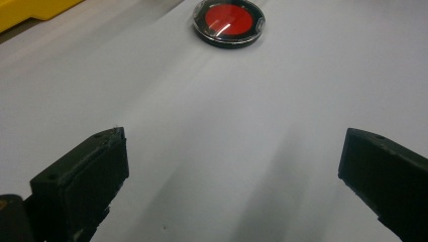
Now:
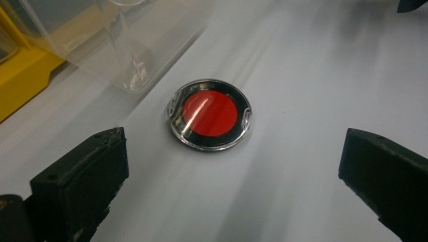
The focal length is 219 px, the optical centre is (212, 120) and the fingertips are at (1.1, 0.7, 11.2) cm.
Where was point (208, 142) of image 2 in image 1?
[225, 38]
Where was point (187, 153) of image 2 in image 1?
[205, 47]
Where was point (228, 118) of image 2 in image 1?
[244, 23]
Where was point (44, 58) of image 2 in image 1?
out of view
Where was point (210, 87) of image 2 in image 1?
[228, 1]
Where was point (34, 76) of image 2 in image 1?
out of view
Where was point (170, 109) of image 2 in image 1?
[194, 15]
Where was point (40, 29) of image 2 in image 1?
out of view
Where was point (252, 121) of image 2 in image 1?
[266, 29]
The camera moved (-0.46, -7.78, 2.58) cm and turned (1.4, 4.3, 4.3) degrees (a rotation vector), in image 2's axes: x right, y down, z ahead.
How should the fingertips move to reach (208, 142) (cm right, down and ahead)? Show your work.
In image 1: (225, 38)
Lens distortion: small
Without the rotation = (225, 38) rotated by (-1.4, -4.3, -4.3) degrees = (203, 44)
Disparity in y = 44 - 142 = -98 px
Pixels from centre = 44 - 120 = -76 px
Depth = (focal length * move down - pixels from centre * move ahead) / disparity = (219 * (-7.78) - (-76) * 2.58) / (-98) = (-1703.82 - (-196.08)) / (-98) = -1507.74 / (-98) = 15.4 cm
Right of the camera = (x - centre x) * depth / focal length = (208 - 212) * 15.4 / 219 = -0.3 cm
Down from the camera = (y - centre y) * depth / focal length = (142 - 120) * 15.4 / 219 = 1.5 cm
Offset = (right, down, depth) - fingertips = (-0.3, 1.5, 15.4) - (1.1, 0.7, 11.2) = (-1.4, 0.8, 4.2) cm
Between the fingers? no
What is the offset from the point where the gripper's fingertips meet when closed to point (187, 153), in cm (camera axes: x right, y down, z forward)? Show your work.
In image 1: (205, 47)
Lens distortion: small
Without the rotation = (205, 47) rotated by (-1.4, -4.3, -4.3) degrees = (183, 54)
Disparity in y = 54 - 153 = -99 px
Pixels from centre = 54 - 120 = -66 px
Depth = (focal length * move down - pixels from centre * move ahead) / disparity = (219 * (-7.78) - (-66) * 2.58) / (-99) = (-1703.82 - (-170.28)) / (-99) = -1533.54 / (-99) = 15.5 cm
Right of the camera = (x - centre x) * depth / focal length = (187 - 212) * 15.5 / 219 = -1.8 cm
Down from the camera = (y - centre y) * depth / focal length = (153 - 120) * 15.5 / 219 = 2.3 cm
Offset = (right, down, depth) - fingertips = (-1.8, 2.3, 15.5) - (1.1, 0.7, 11.2) = (-2.9, 1.6, 4.3) cm
Between the fingers? no
